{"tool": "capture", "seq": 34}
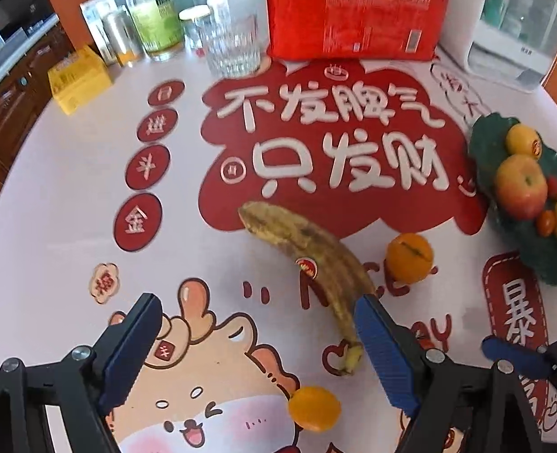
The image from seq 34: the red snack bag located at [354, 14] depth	271 millimeters.
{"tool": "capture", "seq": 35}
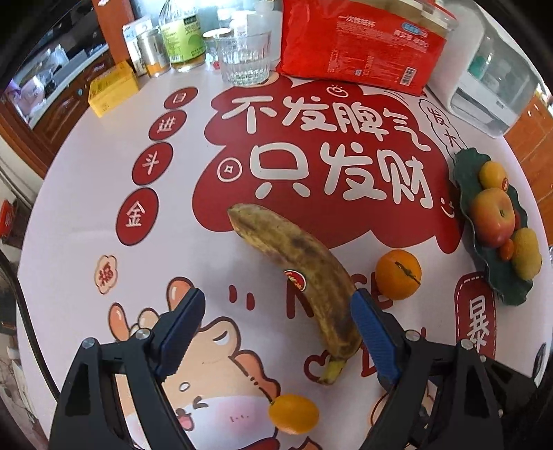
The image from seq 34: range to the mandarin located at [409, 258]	187 millimeters.
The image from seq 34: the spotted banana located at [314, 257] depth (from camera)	190 millimeters.
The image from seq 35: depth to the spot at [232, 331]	148 millimeters.
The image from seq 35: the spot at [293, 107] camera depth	237 millimeters.
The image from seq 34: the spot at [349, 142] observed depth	275 millimeters.
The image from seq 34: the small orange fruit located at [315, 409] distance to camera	149 millimeters.
